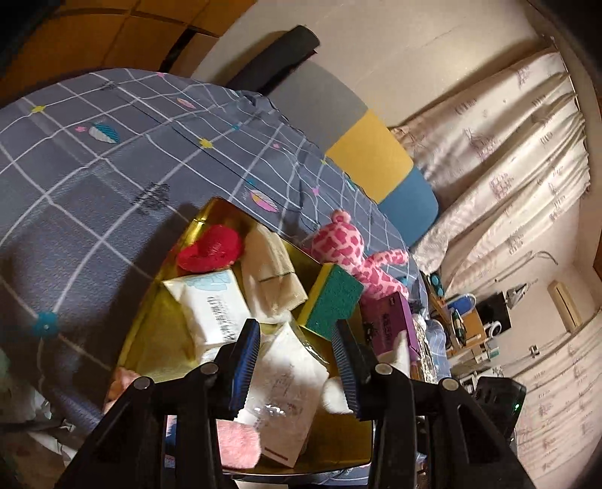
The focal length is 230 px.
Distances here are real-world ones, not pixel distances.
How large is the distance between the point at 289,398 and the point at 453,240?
157.4 cm

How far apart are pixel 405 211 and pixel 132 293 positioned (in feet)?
4.098

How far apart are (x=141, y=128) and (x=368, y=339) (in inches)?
20.01

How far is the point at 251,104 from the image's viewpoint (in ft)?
2.452

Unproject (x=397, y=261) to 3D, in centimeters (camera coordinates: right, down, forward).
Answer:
(20.2, -0.2, 42.6)

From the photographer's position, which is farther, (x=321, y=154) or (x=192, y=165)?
(x=321, y=154)

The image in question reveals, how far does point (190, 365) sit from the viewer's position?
0.604 ft

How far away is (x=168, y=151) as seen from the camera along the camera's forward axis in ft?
1.011

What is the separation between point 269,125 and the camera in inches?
27.51

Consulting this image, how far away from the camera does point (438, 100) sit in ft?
2.933

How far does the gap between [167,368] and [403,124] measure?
56.45 inches

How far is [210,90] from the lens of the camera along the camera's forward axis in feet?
1.771

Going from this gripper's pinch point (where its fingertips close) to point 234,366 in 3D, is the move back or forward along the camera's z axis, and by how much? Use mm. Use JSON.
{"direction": "back", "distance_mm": 49}

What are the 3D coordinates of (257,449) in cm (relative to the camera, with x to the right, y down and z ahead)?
(-3.0, 14.5, 13.5)

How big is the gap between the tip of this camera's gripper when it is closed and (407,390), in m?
0.078

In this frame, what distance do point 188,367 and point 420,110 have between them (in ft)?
4.857

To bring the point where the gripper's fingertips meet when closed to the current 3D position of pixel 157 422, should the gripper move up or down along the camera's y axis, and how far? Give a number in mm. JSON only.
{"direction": "down", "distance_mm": 18}

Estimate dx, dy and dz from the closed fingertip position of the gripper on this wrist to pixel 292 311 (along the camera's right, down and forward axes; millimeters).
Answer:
(-5, 34, 190)

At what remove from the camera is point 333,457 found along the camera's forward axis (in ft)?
0.700

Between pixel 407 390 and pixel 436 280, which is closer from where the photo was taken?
pixel 407 390

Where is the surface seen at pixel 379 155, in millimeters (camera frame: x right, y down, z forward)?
(397, -511, 970)

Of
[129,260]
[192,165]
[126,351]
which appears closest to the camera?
[126,351]

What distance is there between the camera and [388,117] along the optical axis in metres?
1.027

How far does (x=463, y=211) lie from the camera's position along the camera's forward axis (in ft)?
3.653

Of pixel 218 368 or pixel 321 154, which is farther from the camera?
pixel 321 154

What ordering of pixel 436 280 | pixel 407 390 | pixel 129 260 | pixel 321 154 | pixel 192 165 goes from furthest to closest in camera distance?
pixel 436 280 > pixel 321 154 > pixel 192 165 > pixel 129 260 > pixel 407 390

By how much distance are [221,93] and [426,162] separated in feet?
3.711
